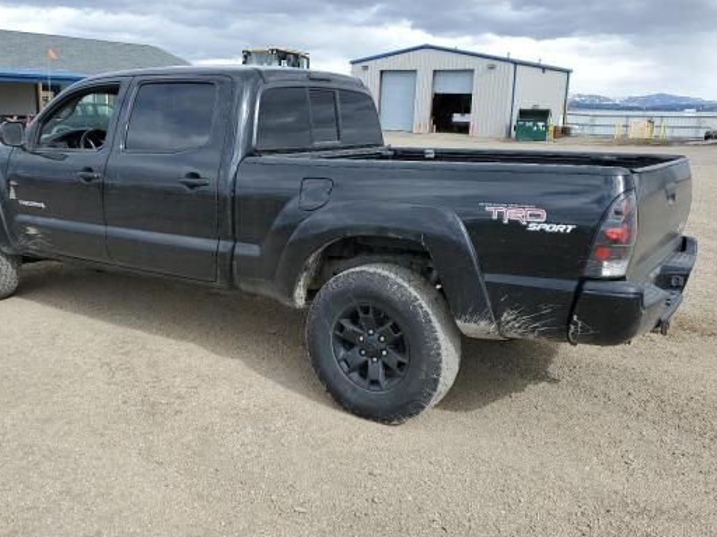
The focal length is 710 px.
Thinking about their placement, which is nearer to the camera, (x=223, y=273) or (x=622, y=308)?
(x=622, y=308)

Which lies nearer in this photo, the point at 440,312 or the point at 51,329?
the point at 440,312

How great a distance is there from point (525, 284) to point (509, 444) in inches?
34.2

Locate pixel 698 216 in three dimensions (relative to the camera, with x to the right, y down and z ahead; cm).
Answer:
(511, -79, 1084)

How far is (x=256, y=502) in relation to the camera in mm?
3053

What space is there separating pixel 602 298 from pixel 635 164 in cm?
172

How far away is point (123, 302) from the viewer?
5.85 meters

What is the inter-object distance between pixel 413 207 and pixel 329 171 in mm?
562

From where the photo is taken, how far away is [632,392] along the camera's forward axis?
424 centimetres

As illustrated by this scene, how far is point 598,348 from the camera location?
4900 mm

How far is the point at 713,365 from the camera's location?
4624mm

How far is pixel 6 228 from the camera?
17.7 ft

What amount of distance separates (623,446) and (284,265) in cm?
200

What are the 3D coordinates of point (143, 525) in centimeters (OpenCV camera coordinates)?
(-87, 104, 287)

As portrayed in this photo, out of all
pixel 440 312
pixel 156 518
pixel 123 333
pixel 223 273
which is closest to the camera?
pixel 156 518

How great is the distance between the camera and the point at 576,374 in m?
4.50

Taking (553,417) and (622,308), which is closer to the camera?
(622,308)

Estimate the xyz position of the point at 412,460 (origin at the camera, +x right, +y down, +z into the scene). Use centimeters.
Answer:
(26, 93, 343)

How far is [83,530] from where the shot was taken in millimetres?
2810

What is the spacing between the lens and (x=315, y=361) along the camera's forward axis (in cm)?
393

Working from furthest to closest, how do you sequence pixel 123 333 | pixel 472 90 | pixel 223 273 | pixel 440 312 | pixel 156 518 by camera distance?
pixel 472 90 > pixel 123 333 > pixel 223 273 > pixel 440 312 > pixel 156 518

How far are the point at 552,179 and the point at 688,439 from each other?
1597mm

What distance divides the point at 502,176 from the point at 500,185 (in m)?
0.04
